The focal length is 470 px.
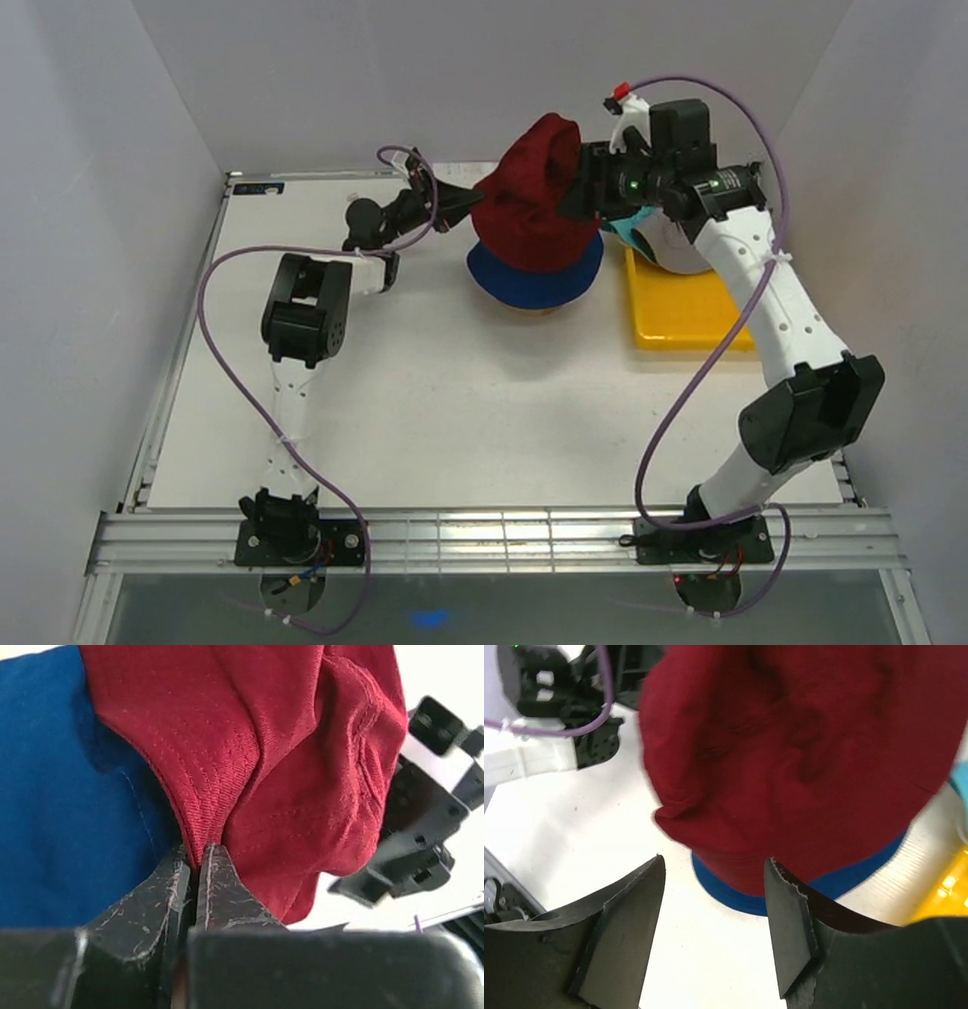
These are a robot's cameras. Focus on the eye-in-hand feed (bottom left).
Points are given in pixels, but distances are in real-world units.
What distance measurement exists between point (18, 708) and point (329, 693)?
11.6 centimetres

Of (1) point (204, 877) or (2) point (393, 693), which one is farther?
(2) point (393, 693)

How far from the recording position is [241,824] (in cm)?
16.1

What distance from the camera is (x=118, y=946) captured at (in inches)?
2.72

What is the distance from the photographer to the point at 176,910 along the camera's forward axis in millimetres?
96

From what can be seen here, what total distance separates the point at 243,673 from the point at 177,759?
0.05 meters

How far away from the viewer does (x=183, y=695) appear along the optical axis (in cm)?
15.8

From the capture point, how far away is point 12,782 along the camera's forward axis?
0.509ft

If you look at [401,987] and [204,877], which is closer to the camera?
[401,987]

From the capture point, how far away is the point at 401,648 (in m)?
0.80

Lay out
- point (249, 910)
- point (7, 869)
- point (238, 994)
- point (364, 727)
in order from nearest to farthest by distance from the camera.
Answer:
point (238, 994) → point (249, 910) → point (7, 869) → point (364, 727)

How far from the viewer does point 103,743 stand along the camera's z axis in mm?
158

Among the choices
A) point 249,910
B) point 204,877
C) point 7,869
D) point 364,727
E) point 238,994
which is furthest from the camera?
point 364,727

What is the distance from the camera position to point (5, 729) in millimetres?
159

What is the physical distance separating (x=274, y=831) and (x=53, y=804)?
77 mm

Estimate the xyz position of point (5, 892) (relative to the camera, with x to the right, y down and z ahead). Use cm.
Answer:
(-8.0, 2.2, 15.3)

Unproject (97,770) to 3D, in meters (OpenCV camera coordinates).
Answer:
(-0.048, -0.019, 0.152)

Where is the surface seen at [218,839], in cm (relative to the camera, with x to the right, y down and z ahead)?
(-0.7, 0.4, 14.8)

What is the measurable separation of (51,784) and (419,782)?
0.29 metres

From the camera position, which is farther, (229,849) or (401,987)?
(229,849)

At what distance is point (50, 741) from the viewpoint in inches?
6.10

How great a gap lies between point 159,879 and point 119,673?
0.283 ft

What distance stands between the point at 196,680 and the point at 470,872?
1142 millimetres
